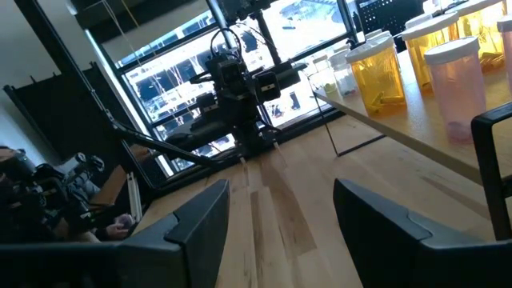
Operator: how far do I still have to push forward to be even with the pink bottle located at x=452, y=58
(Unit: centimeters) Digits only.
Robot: 6.2
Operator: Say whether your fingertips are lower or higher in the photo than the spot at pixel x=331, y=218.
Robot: higher
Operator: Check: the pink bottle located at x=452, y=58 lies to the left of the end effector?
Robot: no
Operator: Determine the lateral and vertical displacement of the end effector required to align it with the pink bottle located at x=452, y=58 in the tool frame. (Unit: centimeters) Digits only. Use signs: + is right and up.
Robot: 10.1, 5.0
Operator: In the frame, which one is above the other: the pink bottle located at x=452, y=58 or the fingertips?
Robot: the pink bottle located at x=452, y=58
